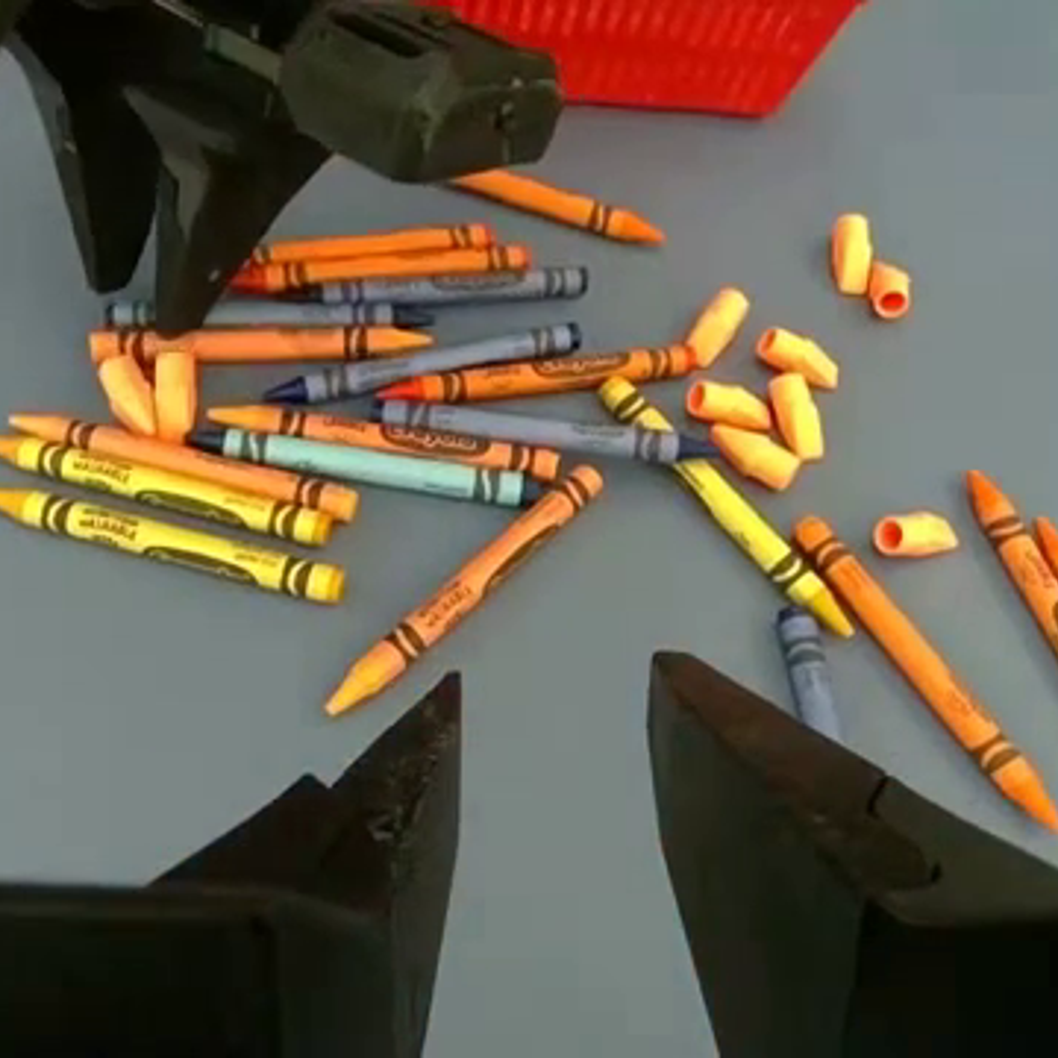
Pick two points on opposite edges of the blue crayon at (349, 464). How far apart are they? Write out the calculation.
Actual size ≈ 9.2 cm
Opposite edges: (189, 439), (540, 494)
Apparent size = √((540 − 189)² + (494 − 439)²) = 355 px
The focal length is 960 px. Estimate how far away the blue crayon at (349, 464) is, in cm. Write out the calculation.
Depth = focal length × actual size / apparent size = 960 × 9.2 / 355 = 24.9 cm
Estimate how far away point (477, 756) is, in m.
0.214
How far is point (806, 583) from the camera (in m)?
0.238
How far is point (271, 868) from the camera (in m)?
0.060
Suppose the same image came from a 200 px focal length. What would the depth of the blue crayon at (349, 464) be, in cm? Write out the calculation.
Depth = focal length × actual size / apparent size = 200 × 9.2 / 355 = 5.2 cm
